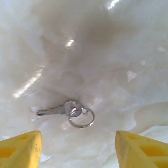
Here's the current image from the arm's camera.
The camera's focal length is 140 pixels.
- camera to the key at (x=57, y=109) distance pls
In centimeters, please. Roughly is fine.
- 12 centimeters
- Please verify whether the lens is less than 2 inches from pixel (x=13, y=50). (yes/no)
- no
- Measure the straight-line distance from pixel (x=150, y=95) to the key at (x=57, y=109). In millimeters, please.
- 76 millimeters
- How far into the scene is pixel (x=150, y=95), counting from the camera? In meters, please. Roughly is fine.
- 0.11 meters
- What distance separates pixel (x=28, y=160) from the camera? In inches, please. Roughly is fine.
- 3 inches
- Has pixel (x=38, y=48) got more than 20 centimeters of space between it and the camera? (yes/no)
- no
